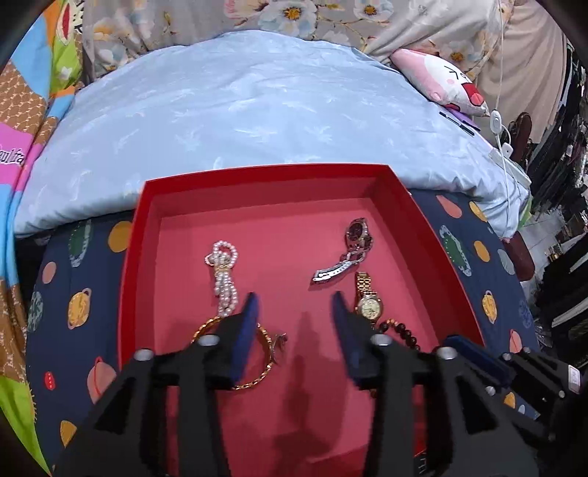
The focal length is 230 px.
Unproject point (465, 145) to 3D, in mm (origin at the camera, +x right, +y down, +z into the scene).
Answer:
(402, -218, 385)

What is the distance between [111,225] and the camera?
18.3 centimetres

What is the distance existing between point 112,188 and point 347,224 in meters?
0.244

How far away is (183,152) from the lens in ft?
0.682

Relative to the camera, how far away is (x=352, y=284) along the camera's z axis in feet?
0.607

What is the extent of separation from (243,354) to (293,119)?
0.916 feet

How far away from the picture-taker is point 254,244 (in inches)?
7.66

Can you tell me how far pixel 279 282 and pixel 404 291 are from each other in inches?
4.54

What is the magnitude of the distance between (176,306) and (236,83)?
38.5 cm

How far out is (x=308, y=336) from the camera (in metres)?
0.157

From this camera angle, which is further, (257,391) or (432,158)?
(432,158)

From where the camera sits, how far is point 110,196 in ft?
0.547

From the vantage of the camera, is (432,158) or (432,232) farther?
(432,158)

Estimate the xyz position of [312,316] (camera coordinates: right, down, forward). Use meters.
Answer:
(0.014, 0.060, 0.166)

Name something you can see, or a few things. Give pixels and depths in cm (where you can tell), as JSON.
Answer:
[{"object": "red tray", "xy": [412, 206], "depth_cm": 18.8}, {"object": "pearl strand", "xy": [223, 272]}, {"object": "gold watch", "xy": [369, 305], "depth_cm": 16.3}]

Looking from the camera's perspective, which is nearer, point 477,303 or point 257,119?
point 477,303

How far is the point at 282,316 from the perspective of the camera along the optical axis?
16.3 cm

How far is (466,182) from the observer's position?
28.2 centimetres
